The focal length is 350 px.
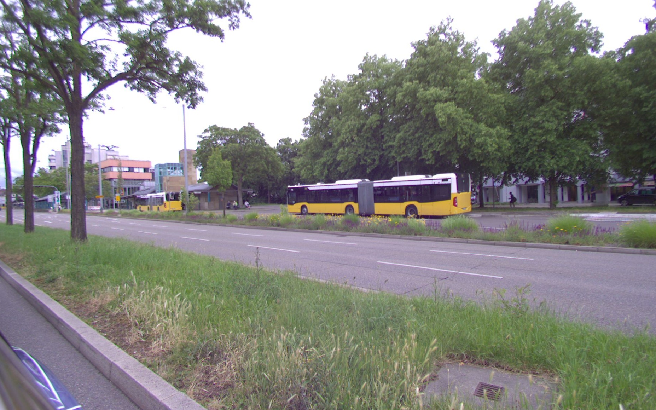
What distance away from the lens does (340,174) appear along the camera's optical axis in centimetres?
3787

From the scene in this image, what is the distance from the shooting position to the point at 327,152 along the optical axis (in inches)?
1461

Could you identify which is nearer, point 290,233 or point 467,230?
point 467,230

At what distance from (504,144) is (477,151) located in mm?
2154

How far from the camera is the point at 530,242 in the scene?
40.6 ft

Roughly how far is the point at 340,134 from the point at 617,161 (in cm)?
2266

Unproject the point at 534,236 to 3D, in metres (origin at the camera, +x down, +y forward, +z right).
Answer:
(1.16, 13.39, 7.81)

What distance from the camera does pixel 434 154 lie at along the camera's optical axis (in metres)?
27.7

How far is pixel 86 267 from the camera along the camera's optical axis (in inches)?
263

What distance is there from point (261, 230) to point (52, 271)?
15405 millimetres

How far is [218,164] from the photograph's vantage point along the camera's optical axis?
92.8ft

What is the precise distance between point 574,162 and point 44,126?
3145 centimetres

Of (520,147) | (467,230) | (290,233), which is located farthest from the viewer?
(520,147)

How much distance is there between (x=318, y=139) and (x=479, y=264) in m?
31.5

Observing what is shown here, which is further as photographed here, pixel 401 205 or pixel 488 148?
pixel 401 205

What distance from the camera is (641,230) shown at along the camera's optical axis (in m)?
10.5

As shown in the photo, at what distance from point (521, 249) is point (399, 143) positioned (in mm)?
17363

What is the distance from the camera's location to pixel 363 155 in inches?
1260

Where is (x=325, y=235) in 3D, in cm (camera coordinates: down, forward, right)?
(154, 1825, -12)

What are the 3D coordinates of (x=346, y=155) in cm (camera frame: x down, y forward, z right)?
(-431, 3131, 159)

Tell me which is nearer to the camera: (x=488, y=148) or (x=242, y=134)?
(x=488, y=148)

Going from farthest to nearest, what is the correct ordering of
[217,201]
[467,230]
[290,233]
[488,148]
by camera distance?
[217,201]
[488,148]
[290,233]
[467,230]

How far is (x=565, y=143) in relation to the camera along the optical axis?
1018 inches
